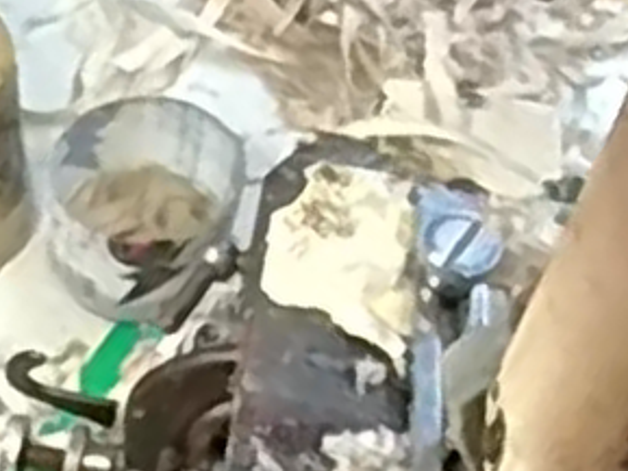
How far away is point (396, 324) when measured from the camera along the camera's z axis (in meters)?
0.384

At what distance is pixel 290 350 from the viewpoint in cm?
37.3

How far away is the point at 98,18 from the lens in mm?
617

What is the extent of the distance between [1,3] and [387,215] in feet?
0.912

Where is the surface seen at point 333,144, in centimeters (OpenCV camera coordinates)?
(0.6, -2.6, 42.1)

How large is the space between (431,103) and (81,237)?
0.141 meters

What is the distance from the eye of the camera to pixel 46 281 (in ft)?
1.784

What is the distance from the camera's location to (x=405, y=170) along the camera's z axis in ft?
1.373

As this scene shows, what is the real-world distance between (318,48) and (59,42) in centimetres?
11.0

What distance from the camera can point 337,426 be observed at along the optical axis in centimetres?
36.4

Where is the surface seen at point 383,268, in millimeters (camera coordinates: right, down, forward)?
(19, 9, 394)

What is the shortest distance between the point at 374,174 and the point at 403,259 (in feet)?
0.100

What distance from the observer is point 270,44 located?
0.624m

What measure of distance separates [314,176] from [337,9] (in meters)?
0.208

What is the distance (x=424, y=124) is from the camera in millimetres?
426

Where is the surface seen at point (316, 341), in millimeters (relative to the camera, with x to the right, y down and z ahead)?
(0, 27, 376)

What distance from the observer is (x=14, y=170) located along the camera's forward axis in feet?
1.663

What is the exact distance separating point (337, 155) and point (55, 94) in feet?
0.706
